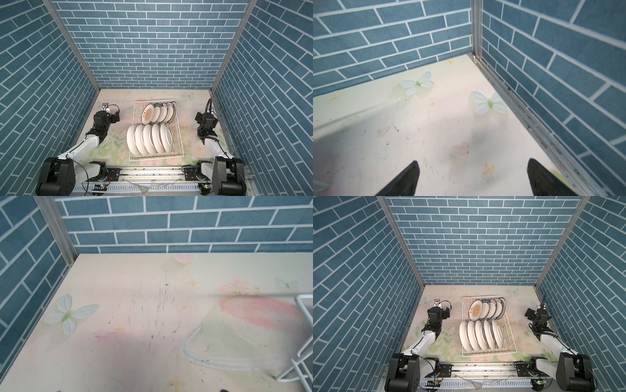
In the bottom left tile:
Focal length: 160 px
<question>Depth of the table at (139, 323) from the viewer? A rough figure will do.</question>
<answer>0.31 m.</answer>
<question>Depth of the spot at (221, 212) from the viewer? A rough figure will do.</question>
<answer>0.42 m.</answer>
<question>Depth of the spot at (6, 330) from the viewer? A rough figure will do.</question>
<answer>0.29 m.</answer>
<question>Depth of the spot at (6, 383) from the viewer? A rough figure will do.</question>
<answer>0.23 m.</answer>
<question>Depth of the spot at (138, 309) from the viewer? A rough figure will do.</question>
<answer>0.33 m.</answer>
